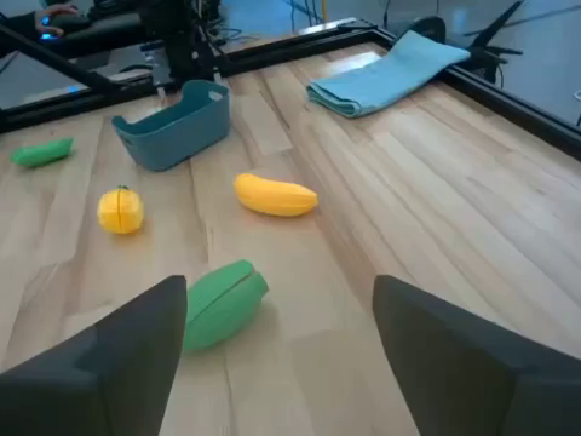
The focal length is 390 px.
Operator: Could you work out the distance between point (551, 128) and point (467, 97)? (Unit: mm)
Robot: 131 mm.
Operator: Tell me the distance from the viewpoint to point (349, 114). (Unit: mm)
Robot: 551 mm.
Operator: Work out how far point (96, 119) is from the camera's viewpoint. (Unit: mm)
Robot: 666 mm.
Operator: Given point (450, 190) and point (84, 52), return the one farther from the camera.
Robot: Point (84, 52).
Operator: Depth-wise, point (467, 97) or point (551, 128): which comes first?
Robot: Point (551, 128).
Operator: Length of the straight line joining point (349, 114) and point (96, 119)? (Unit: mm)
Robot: 442 mm.
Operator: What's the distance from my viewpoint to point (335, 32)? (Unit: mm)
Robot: 808 mm.
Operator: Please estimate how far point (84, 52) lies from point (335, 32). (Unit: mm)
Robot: 650 mm.
